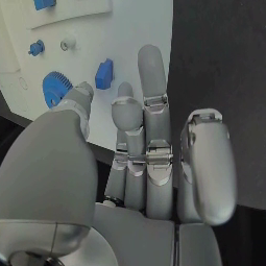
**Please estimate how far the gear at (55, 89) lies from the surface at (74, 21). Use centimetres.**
8.2 centimetres.

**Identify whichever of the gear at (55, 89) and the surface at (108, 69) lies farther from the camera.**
The gear at (55, 89).

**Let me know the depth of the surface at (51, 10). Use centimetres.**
11.5 centimetres.

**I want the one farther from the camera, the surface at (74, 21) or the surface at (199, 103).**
The surface at (199, 103).

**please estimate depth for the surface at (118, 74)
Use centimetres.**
15.7 centimetres.

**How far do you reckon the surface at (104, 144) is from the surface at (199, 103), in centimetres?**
15.6 centimetres.

